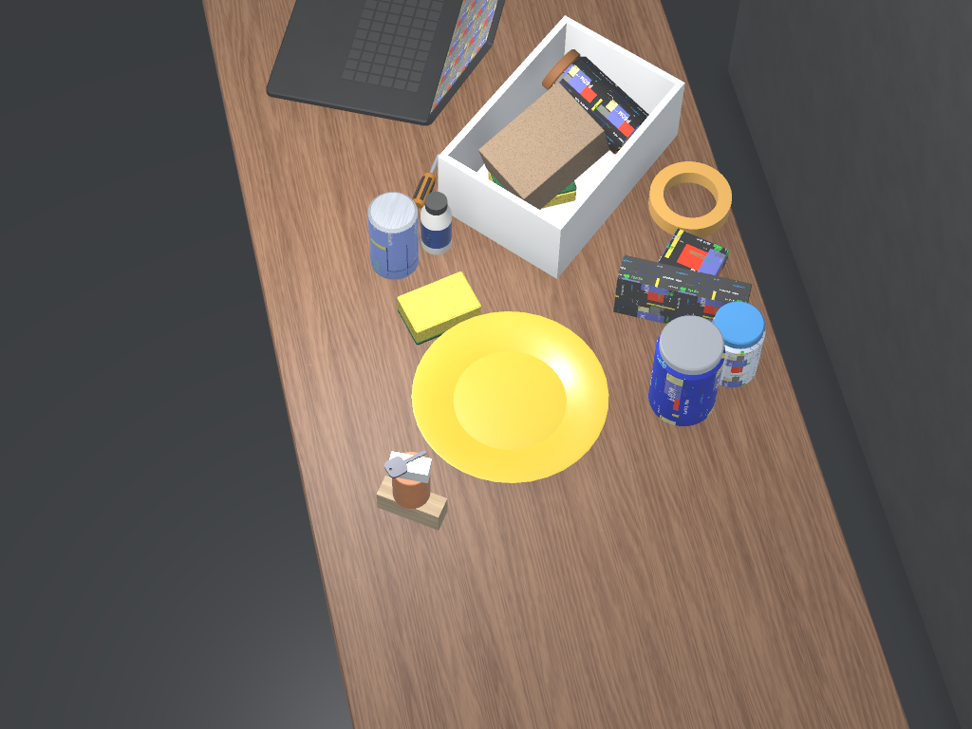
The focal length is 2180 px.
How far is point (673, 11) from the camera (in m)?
4.128
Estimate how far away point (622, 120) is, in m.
2.961
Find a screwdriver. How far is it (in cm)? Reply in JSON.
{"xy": [425, 186], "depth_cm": 301.6}
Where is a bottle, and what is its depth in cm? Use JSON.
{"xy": [436, 224], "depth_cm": 292.3}
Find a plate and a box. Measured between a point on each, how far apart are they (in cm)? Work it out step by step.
Plate: at (510, 397), depth ~ 286.8 cm
Box: at (545, 147), depth ~ 292.4 cm
Offset in the image plane ~ 33.7 cm
Depth offset = 292.4 - 286.8 = 5.6 cm
Straight-line distance = sqrt(offset in the image plane**2 + depth offset**2) = sqrt(33.7**2 + 5.6**2) = 34.2 cm
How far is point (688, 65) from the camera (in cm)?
406.4
